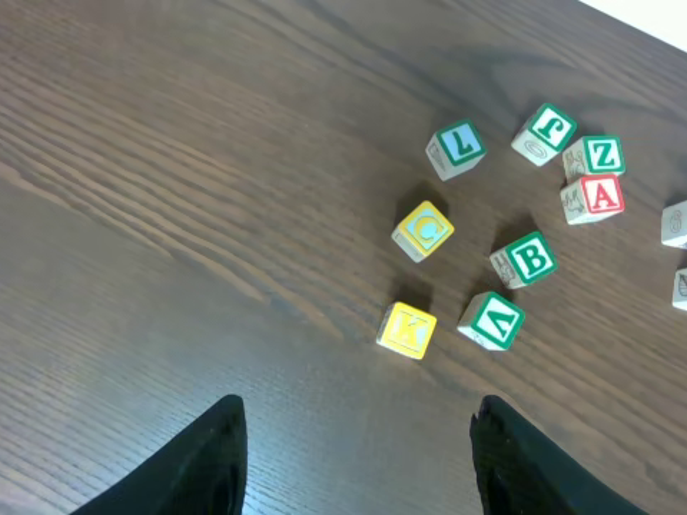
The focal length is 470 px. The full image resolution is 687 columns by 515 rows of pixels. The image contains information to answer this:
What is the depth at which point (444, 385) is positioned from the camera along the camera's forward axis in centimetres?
33.2

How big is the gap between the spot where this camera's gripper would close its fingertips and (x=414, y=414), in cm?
24.9

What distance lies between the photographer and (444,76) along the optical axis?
376 millimetres

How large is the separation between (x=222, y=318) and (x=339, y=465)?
5.13 inches

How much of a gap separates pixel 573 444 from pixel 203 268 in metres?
0.296

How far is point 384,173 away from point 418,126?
1.94 inches

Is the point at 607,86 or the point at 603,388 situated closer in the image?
the point at 603,388

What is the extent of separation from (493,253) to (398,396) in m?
0.128

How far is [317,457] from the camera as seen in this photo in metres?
0.318

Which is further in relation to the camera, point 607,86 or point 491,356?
point 607,86

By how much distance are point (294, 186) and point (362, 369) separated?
14.4 centimetres

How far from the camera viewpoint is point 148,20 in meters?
0.369

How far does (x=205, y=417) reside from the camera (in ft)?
0.272

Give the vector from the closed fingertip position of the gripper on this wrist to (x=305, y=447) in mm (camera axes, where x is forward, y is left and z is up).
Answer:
(224, 28, -96)

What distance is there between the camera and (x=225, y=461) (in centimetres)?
8.1

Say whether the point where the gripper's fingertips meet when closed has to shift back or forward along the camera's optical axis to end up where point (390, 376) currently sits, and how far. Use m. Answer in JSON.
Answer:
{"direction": "forward", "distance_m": 0.236}

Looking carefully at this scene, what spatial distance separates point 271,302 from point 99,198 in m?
0.146

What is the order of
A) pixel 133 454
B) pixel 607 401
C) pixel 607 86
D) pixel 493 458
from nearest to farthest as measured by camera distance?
pixel 493 458 < pixel 133 454 < pixel 607 401 < pixel 607 86

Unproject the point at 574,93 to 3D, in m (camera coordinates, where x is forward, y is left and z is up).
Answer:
(0.381, -0.194, 0.137)

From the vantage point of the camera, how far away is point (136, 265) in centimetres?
33.4

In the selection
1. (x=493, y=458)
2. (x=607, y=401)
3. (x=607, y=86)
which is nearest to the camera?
(x=493, y=458)

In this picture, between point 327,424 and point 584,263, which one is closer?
point 327,424

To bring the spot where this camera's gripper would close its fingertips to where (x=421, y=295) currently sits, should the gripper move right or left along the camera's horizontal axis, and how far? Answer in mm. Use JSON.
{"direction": "right", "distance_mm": 56}

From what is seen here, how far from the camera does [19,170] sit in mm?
341

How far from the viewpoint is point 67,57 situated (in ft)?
1.176

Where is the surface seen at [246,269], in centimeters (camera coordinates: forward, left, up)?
(33.8, 6.9, -0.9)

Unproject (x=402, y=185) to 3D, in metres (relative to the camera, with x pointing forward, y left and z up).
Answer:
(0.357, -0.046, 0.056)
